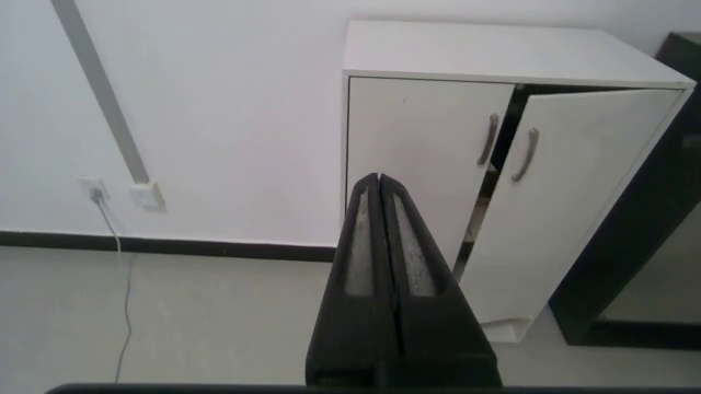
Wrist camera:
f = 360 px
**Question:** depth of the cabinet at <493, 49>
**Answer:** Estimated at 55.3 cm.

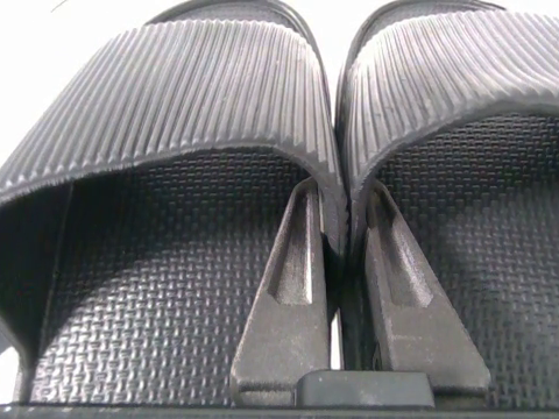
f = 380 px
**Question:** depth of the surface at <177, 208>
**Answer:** Estimated at 15.5 cm.

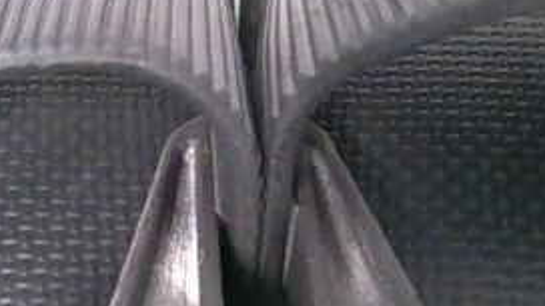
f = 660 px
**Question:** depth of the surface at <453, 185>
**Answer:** Estimated at 21.0 cm.

